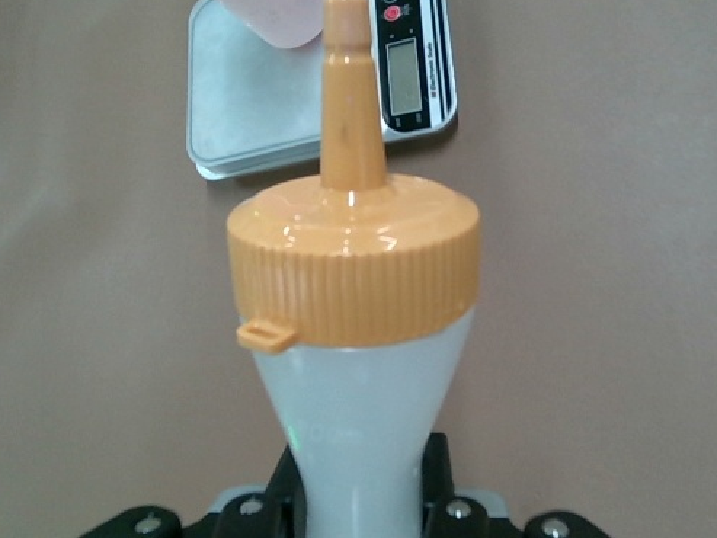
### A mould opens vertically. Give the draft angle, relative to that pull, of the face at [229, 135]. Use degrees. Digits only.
89

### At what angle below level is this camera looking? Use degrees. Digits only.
64

